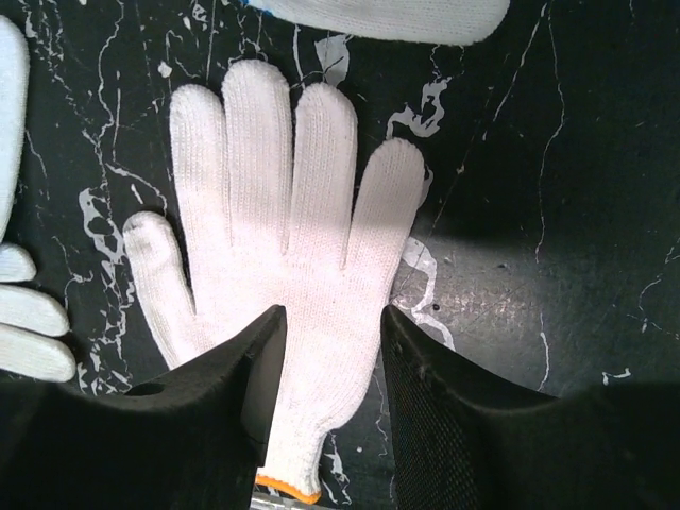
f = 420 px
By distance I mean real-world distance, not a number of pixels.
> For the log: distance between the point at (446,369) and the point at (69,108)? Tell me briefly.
I get 225 millimetres.
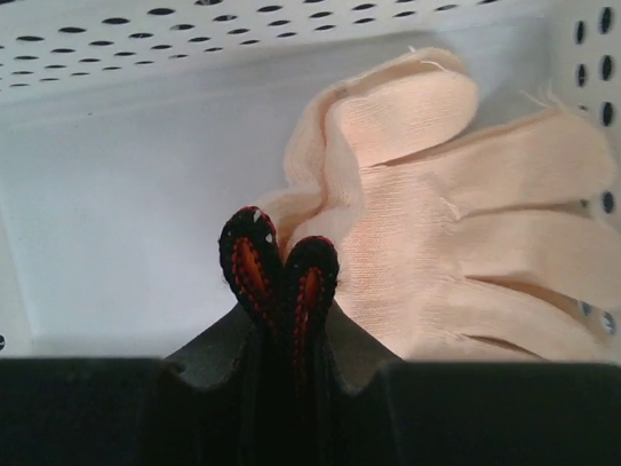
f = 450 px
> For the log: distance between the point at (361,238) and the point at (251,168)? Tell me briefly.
I get 60 millimetres.
